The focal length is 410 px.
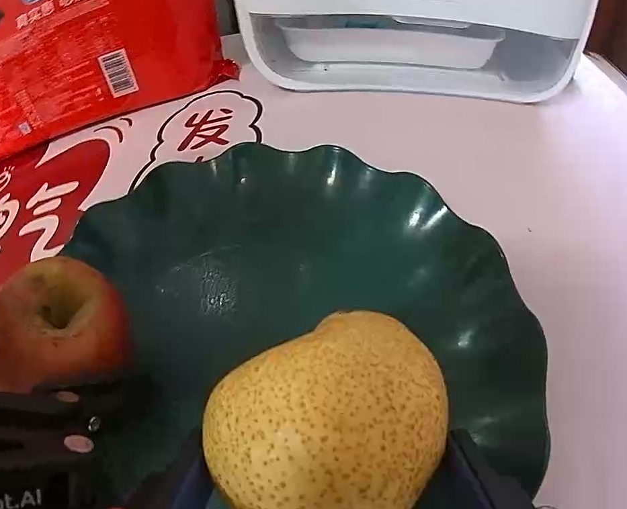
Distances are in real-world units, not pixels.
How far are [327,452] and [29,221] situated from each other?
27.7 centimetres

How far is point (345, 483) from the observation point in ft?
0.250

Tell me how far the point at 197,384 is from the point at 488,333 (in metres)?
0.117

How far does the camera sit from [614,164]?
0.245 meters

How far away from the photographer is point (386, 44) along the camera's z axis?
0.267 m

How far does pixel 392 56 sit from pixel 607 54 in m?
2.931

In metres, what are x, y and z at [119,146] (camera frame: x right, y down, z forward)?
(-0.147, -0.087, 0.283)

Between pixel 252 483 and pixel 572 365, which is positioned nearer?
pixel 252 483

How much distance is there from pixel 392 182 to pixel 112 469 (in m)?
0.179

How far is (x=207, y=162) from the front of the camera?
21.4 cm

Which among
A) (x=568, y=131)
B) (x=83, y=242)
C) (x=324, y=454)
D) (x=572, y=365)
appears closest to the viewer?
(x=324, y=454)

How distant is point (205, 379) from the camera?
0.514 feet

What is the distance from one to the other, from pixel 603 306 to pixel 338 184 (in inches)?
5.96

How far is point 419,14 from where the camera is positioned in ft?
0.724

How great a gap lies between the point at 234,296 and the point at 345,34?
7.91 inches

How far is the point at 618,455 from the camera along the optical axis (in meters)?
0.128

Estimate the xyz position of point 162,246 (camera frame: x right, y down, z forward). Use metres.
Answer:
(-0.076, -0.006, 0.200)

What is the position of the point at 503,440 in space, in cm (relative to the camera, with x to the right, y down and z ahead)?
(6.5, 6.1, 11.8)

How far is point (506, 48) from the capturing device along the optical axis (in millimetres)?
256

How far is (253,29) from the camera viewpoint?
0.253 meters

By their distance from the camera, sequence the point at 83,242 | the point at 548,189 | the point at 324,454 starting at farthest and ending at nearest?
the point at 548,189 → the point at 83,242 → the point at 324,454

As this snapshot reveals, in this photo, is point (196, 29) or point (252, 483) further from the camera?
point (196, 29)
